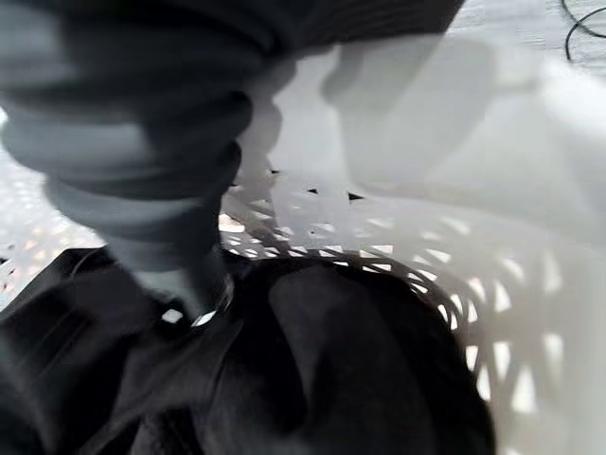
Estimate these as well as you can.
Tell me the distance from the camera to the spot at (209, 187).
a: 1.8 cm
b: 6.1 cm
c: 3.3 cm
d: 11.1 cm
b: 6.1 cm
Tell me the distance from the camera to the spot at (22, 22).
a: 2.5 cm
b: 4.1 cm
b: 4.1 cm
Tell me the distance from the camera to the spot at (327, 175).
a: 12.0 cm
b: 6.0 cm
a: 12.0 cm
